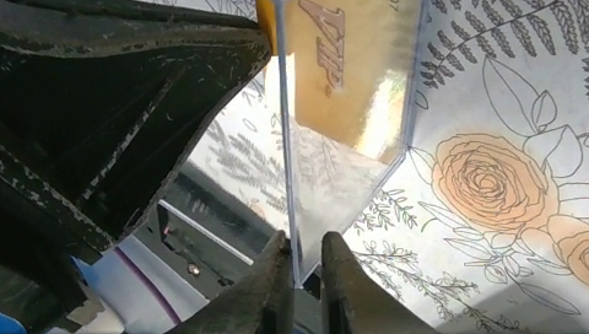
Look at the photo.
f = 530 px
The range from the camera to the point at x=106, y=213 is 14.5 centimetres.
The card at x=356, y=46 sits 15.3 centimetres from the camera.
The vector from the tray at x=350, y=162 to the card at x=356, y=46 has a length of 5.0 centimetres.
